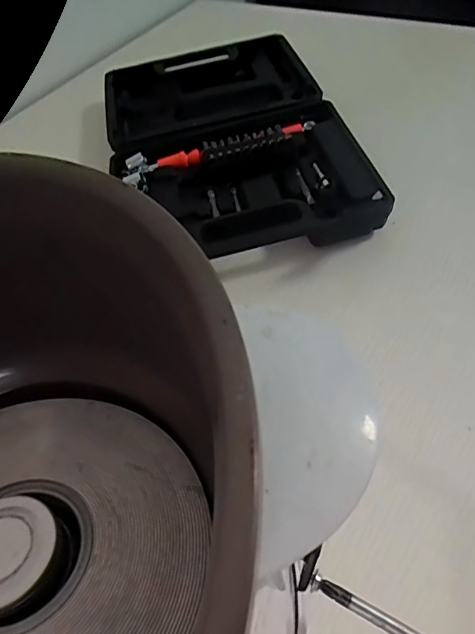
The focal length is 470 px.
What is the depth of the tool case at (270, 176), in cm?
45.6
